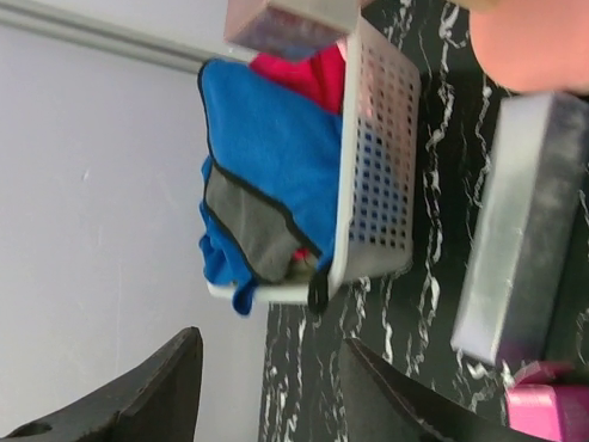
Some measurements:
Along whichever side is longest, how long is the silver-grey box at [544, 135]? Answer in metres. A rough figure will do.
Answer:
0.17 meters end to end.
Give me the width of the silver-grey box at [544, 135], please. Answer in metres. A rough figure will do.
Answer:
It's about 0.06 meters across.
